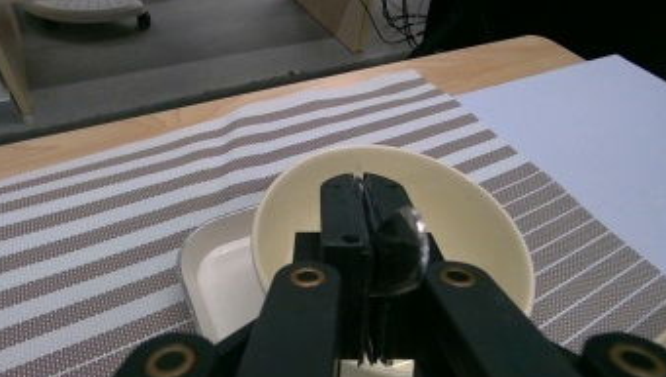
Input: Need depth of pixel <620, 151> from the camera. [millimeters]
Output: The camera is 371 millimeters from pixel <620, 151>.
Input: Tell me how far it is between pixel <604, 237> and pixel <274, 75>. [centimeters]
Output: I'd say 134.8 centimeters.
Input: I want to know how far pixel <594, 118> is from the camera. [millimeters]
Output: 402 millimeters.
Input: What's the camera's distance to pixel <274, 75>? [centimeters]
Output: I'd say 150.8 centimeters.
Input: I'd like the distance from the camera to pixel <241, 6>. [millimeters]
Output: 1839 millimeters, roughly.
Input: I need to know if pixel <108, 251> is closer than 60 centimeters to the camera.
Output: yes
